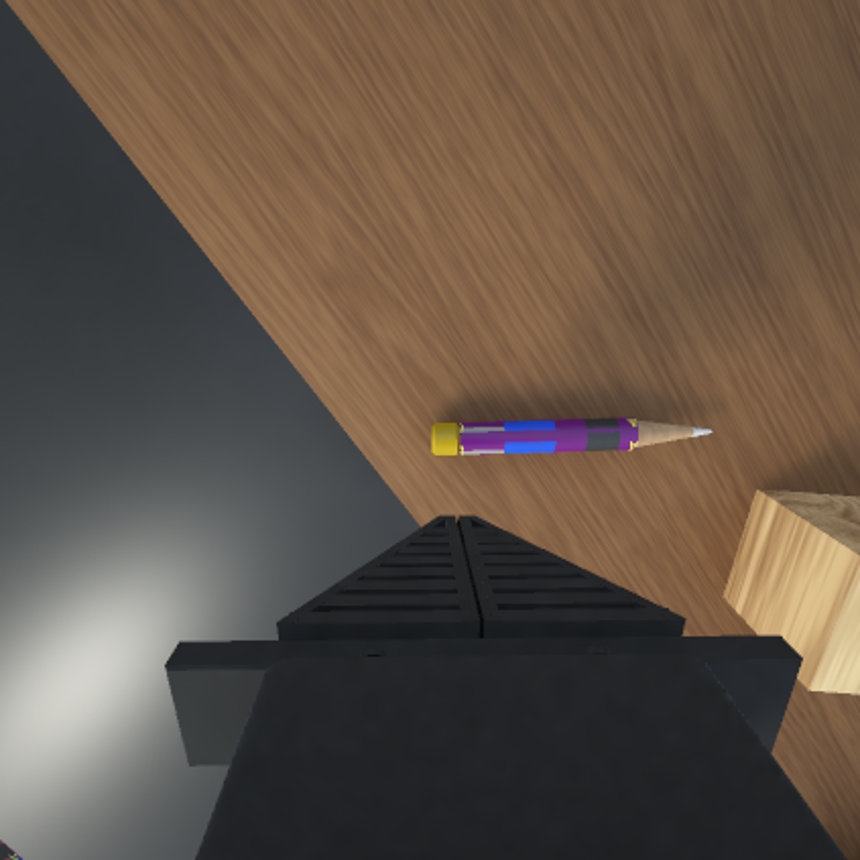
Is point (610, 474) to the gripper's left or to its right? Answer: Right, as far as I can tell.
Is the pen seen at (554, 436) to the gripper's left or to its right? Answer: Right, as far as I can tell.
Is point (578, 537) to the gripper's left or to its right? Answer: Right, as far as I can tell.
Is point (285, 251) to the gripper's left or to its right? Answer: Left, as far as I can tell.
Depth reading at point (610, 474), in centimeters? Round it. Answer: Estimated at 16cm.
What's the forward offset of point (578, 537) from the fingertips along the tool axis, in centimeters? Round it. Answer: Around 3cm to go.
